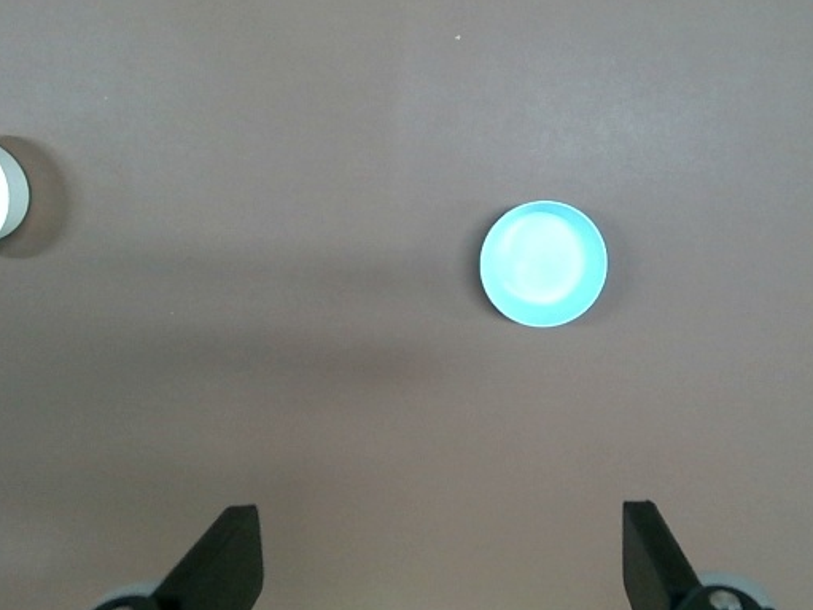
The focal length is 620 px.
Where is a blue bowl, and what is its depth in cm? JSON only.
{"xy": [544, 250], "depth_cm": 60.9}
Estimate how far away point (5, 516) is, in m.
0.664
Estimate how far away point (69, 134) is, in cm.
59.4
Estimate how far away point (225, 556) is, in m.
0.129
